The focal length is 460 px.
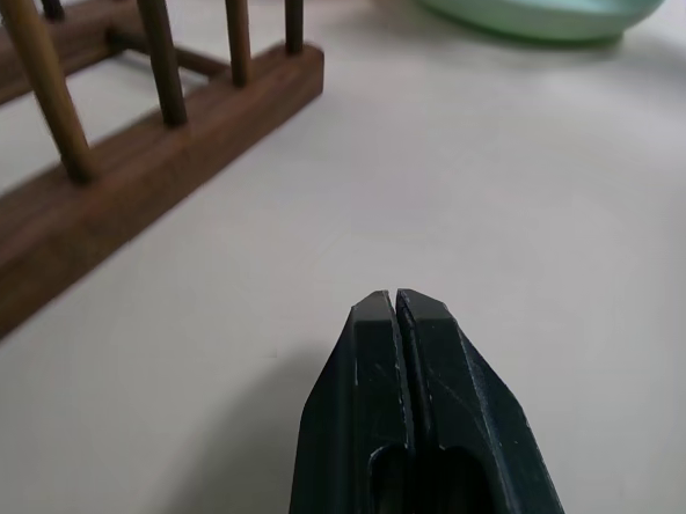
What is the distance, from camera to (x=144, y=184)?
0.456 feet

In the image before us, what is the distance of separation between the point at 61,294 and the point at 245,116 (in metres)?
0.087

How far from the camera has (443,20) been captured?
0.297m

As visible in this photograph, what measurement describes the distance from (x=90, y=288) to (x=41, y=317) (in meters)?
0.014

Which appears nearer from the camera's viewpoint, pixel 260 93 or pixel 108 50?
pixel 260 93

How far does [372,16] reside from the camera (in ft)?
0.950

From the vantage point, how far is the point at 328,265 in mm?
143

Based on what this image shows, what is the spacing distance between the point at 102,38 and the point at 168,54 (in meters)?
0.107

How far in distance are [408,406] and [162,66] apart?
12.6cm

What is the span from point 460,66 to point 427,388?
231mm

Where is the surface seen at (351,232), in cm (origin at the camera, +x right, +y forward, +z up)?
(0.3, 15.5, 0.8)

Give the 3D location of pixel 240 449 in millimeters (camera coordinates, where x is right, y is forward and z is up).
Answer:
(-23, 102, -43)

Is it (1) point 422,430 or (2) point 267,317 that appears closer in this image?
(1) point 422,430

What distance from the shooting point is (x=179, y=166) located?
0.150 metres

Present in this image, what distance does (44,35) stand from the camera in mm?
105

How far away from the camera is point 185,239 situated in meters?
0.147

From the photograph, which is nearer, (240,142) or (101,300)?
(101,300)

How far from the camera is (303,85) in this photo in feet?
0.650

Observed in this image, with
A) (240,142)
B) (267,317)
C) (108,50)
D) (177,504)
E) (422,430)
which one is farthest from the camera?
(108,50)

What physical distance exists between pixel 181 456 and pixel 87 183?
0.081m

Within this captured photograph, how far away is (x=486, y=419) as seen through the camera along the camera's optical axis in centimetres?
6.1

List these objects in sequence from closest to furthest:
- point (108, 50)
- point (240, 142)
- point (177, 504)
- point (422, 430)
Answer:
point (422, 430) → point (177, 504) → point (240, 142) → point (108, 50)

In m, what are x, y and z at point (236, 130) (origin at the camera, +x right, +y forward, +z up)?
(-0.039, 0.170, 0.047)
